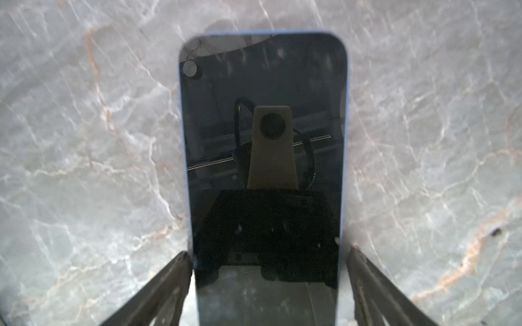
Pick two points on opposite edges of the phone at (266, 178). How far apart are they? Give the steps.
Physical size ≈ 7.5 cm
Opposite edges: (187, 178), (342, 178)
Size in the image = 342 - 187 = 155 px
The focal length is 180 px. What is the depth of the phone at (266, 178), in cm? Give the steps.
Distance from the camera = focal length × physical size / size in the image = 180 × 7.5 / 155 = 8.7 cm
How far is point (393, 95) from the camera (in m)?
0.09
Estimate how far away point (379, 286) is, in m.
0.07
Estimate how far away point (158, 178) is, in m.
0.09
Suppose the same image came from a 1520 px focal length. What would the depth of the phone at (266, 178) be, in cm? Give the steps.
Distance from the camera = focal length × physical size / size in the image = 1520 × 7.5 / 155 = 73.5 cm
